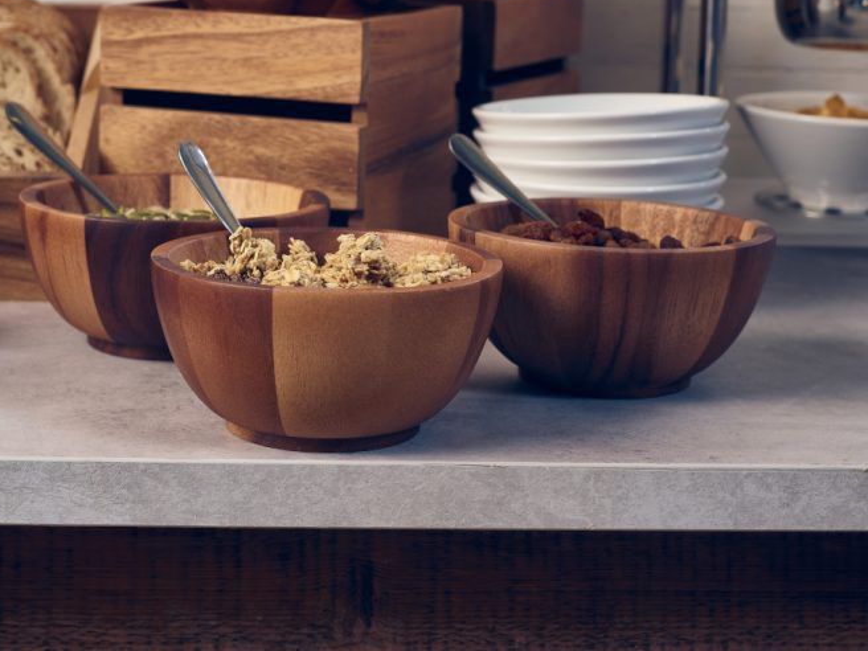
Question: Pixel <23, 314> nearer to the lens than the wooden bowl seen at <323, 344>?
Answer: no

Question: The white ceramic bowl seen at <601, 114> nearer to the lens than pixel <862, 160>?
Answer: yes

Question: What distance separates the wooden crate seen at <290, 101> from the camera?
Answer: 1.52 m

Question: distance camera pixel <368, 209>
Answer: 1.48 m

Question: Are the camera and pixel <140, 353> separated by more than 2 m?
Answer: no

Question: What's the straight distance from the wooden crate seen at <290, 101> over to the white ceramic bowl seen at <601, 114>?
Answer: 0.24 m

